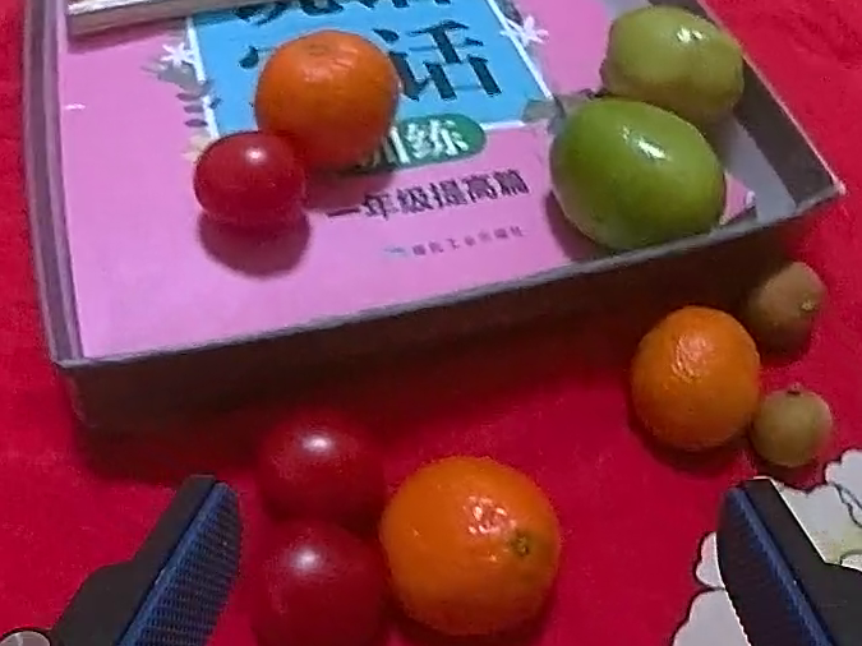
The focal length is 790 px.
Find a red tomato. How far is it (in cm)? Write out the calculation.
Pixel: (250, 176)
Edge pixels: (194, 180), (307, 180)
Size in the image = 307 − 194 = 113 px
Actual size ≈ 2.9 cm
Depth = focal length × actual size ÷ size in the image = 790 × 2.9 ÷ 113 = 20.3 cm
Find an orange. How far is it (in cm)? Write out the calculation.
Pixel: (471, 539)
Edge pixels: (389, 569), (557, 522)
Size in the image = √((557 − 389)² + (569 − 522)²) = 174 px
Actual size ≈ 3.7 cm
Depth = focal length × actual size ÷ size in the image = 790 × 3.7 ÷ 174 = 16.8 cm
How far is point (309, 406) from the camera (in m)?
0.19
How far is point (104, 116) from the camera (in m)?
0.22
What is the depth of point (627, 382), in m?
0.21
